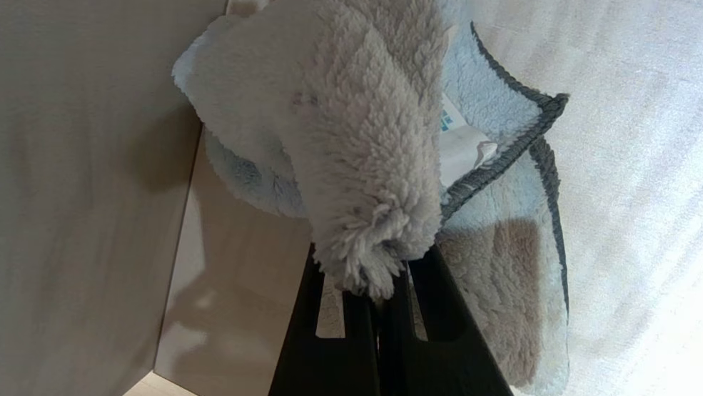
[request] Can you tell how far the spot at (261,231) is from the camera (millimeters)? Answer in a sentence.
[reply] From the viewpoint of this photo, the spot at (261,231) is 193 mm away.
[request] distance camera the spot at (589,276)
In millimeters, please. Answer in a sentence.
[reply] From where the picture was taken, the spot at (589,276) is about 166 mm away.
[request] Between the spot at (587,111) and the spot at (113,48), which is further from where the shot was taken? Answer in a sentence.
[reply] Measured from the camera, the farther of the spot at (113,48) and the spot at (587,111) is the spot at (587,111).
